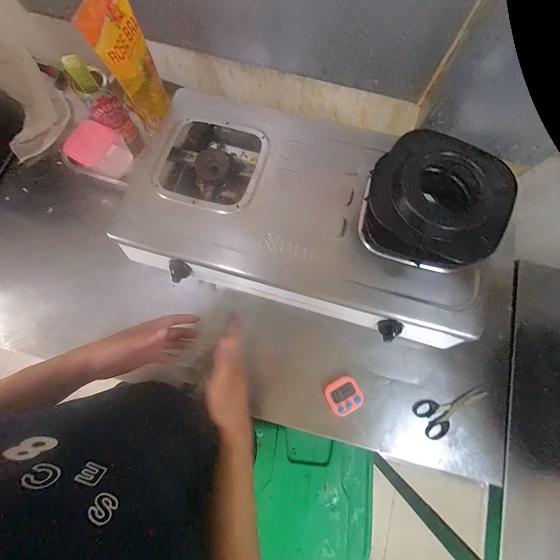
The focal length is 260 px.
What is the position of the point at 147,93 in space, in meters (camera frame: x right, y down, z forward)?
(-0.299, -0.421, 0.595)

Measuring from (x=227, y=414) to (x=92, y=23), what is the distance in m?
0.678

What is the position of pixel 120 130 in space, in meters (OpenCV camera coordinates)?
(-0.375, -0.353, 0.621)

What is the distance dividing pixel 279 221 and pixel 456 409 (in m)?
0.507

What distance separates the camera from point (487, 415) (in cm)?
52.0

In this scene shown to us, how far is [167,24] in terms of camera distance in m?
0.683

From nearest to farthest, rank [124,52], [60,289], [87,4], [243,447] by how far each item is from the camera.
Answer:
[243,447], [87,4], [124,52], [60,289]

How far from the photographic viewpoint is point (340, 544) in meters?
0.691

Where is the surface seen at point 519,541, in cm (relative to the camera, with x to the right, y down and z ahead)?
(53.7, 58.7, 59.2)

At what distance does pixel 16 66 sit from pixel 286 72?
63.0cm

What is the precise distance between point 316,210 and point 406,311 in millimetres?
247

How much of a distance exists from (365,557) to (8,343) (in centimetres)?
96.7

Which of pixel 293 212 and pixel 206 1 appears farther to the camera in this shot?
pixel 206 1

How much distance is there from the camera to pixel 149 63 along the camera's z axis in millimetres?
561

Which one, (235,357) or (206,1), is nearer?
(235,357)

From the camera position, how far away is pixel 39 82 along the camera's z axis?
648 mm

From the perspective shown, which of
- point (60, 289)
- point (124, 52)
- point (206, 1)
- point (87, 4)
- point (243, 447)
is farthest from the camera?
point (206, 1)

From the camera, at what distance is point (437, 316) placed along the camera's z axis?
0.460m

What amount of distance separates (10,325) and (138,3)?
2.593 feet

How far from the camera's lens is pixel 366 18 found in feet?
1.973

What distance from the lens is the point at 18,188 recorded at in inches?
24.47

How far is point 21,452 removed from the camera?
204 mm

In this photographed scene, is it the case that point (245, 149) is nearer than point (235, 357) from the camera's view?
No
